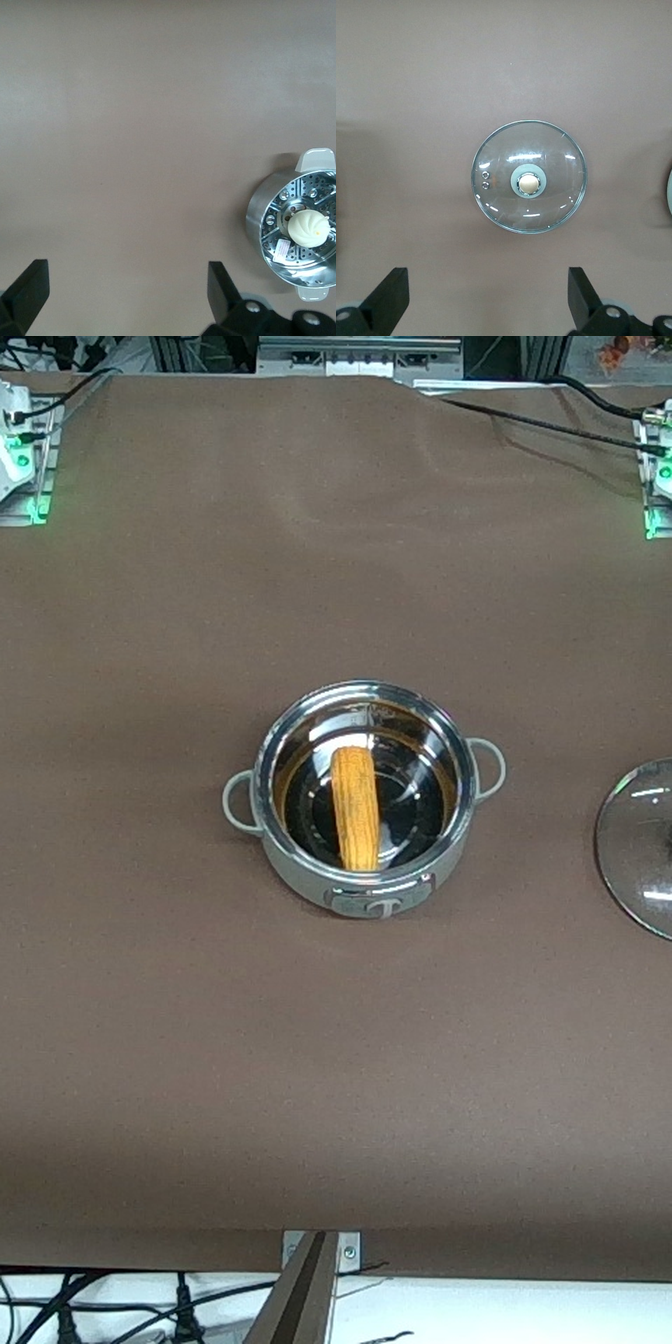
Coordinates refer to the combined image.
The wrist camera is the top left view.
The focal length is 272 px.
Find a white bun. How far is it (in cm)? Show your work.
Pixel: (309, 227)
Edges: (300, 246), (316, 210)
Size in pixels = √((316 − 300)² + (246 − 210)²) = 39 px
True size ≈ 8.0 cm
Depth = focal length × true size / size in pixels = 272 × 8.0 / 39 = 55.8 cm
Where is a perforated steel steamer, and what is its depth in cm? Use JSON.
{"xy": [259, 231], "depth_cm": 52.4}
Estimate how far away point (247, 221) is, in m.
0.581
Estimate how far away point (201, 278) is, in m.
0.614
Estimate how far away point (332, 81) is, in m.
0.547
